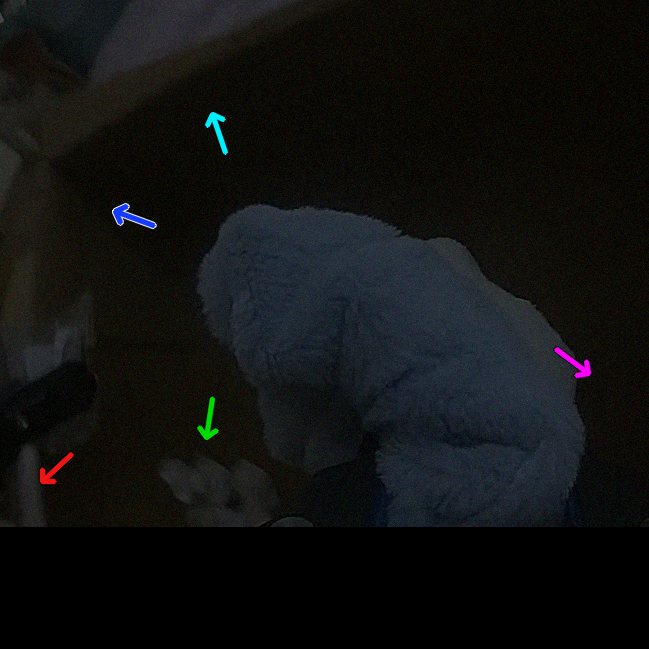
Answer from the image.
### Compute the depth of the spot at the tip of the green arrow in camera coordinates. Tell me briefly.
Roughly 12.6 inches.

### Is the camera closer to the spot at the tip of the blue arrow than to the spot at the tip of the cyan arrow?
no

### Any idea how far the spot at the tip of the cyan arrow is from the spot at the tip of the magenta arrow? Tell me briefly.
The distance is about 7.0 inches.

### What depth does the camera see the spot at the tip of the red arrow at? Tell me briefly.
It's 9.6 inches away.

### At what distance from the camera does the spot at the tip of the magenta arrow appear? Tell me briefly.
Close to 8.0 inches.

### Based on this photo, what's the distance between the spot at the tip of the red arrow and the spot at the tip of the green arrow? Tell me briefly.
4.0 inches or so.

